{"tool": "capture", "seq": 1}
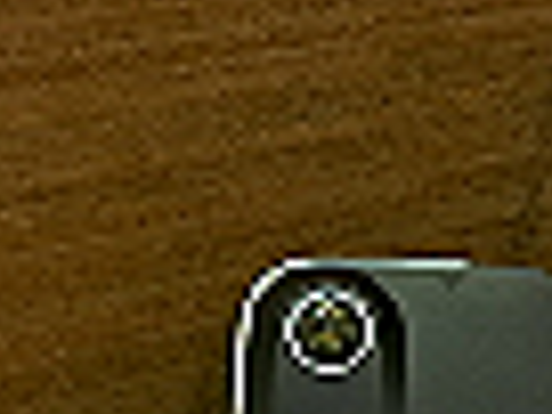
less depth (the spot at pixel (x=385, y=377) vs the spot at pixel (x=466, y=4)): the spot at pixel (x=385, y=377)
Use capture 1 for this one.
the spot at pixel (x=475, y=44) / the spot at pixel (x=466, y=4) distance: 0.049 meters
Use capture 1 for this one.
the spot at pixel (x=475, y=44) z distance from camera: 0.862 meters
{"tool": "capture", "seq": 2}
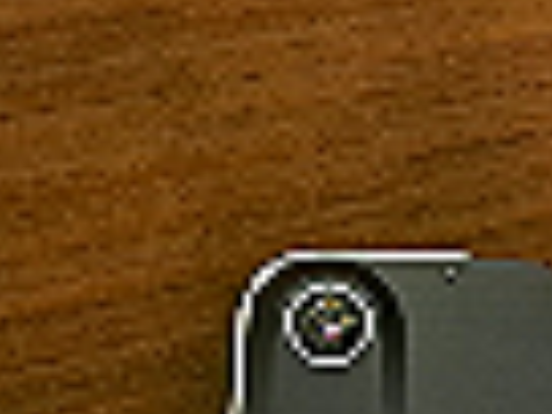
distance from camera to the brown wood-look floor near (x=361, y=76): 0.840 meters
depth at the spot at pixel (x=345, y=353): 0.443 meters
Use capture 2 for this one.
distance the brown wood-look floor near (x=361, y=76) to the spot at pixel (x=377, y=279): 0.419 meters
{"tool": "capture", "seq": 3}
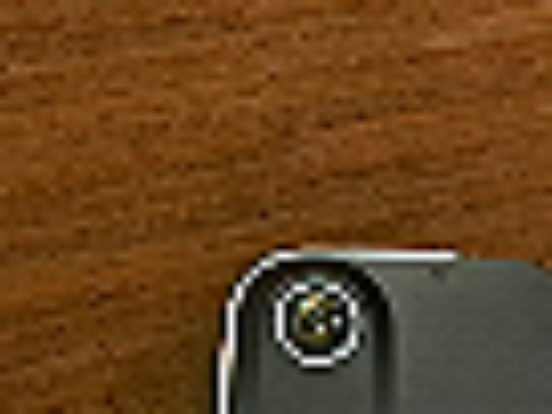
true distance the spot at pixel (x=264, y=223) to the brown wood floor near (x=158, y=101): 0.177 meters
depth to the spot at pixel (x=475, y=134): 0.810 meters
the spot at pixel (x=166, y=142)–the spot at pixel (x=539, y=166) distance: 0.404 meters
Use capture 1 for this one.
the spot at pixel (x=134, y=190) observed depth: 0.809 meters
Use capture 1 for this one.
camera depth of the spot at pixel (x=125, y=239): 0.791 meters
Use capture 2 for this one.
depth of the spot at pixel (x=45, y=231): 0.790 meters
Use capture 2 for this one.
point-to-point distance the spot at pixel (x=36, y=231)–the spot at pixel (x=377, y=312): 0.443 meters
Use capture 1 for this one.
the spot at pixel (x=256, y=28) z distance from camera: 0.870 meters
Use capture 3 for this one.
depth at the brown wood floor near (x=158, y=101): 0.834 meters
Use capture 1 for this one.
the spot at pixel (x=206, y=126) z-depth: 0.820 meters
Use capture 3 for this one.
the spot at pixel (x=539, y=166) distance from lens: 0.795 meters
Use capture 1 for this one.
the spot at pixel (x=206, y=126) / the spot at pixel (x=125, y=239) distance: 0.145 meters
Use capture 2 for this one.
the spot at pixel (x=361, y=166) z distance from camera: 0.804 meters
